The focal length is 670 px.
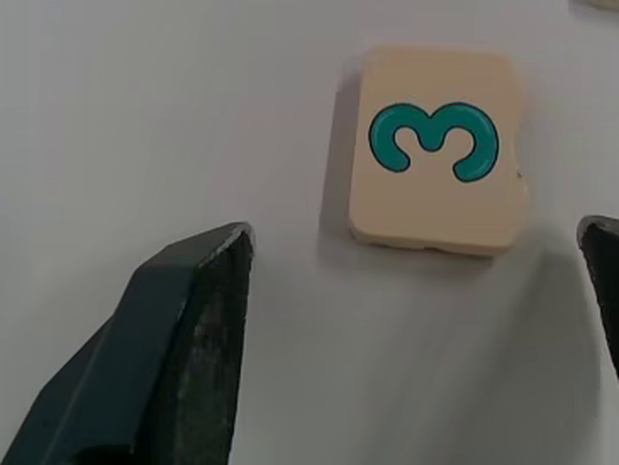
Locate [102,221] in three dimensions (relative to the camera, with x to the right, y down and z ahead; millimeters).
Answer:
(-32, -2, 106)

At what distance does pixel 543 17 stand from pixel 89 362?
9.6 cm

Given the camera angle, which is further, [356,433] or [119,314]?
[356,433]

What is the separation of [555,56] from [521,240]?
0.035 meters

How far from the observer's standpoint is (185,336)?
0.066 metres

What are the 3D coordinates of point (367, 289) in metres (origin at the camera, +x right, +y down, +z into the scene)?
(0.009, 0.008, 0.102)

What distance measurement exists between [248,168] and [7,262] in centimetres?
3.9

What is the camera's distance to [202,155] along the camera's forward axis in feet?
0.358

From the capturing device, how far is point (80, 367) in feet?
0.210

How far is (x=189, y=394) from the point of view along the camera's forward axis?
66 millimetres

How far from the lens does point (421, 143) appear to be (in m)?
0.106

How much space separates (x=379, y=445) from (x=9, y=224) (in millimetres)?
65

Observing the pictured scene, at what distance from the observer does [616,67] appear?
0.370ft

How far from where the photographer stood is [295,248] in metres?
0.104

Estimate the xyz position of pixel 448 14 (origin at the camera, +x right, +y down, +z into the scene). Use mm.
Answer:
(25, -39, 116)

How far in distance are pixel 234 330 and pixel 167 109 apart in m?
0.043

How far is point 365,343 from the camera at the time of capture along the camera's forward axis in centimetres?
10.0

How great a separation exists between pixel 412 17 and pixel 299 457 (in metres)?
0.075

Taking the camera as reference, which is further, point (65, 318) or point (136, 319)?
point (65, 318)

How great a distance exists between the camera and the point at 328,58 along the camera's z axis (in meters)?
0.114

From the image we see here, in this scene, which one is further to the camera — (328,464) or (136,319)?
(328,464)
